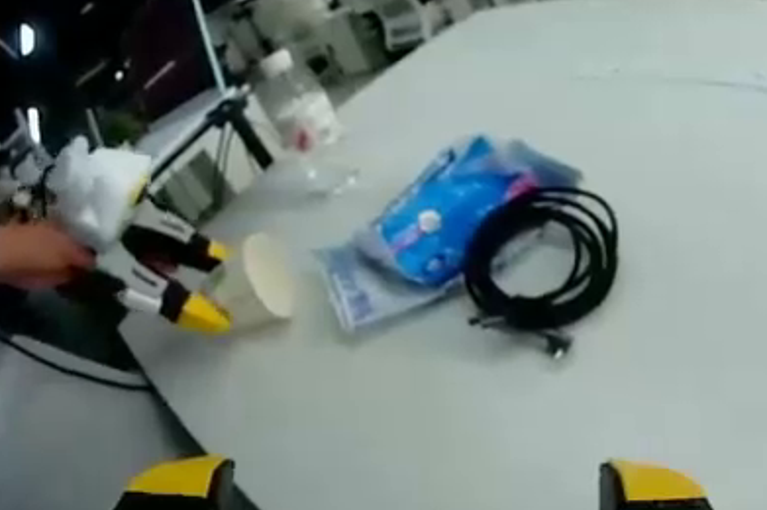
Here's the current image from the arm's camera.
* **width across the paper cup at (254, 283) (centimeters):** 7
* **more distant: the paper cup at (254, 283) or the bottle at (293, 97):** bottle
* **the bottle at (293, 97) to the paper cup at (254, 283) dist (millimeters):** 214
